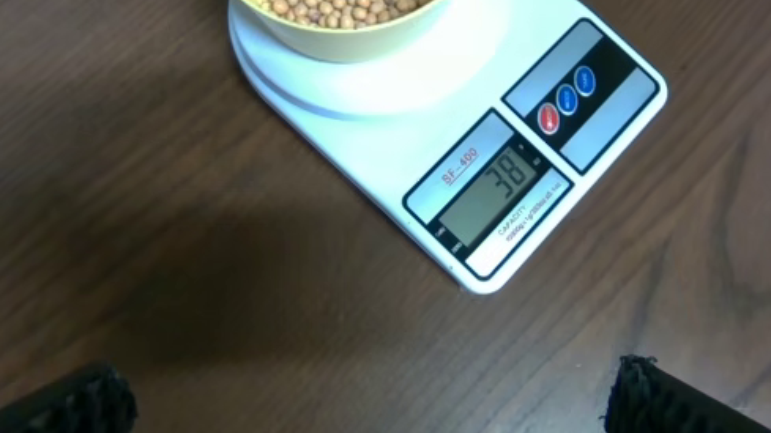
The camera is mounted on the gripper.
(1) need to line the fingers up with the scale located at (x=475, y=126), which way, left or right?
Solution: right
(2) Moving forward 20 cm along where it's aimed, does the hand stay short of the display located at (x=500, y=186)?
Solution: no
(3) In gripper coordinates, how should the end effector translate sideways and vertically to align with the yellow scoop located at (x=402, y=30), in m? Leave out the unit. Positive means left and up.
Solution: (-0.012, 0.048)
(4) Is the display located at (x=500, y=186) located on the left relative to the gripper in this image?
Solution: no
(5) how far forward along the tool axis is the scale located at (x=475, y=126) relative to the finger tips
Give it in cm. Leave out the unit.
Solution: 17.5
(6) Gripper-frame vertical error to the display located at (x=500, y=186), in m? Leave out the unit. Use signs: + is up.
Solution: -0.025
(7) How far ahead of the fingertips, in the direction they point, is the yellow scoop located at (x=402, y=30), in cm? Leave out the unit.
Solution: 14.6
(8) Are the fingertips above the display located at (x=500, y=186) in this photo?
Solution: no
